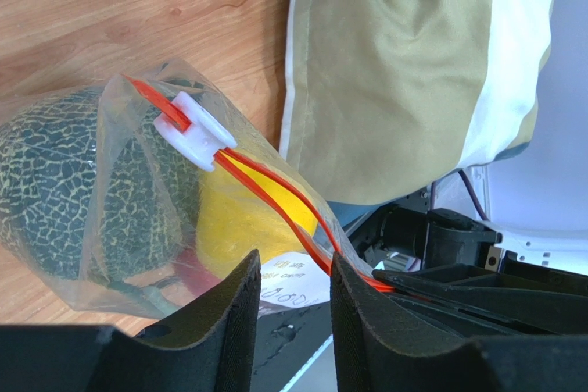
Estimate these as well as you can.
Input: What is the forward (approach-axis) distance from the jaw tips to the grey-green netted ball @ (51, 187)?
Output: 39 millimeters
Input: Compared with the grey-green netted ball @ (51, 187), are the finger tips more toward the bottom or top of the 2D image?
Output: bottom
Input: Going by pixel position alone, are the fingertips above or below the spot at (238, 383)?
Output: above
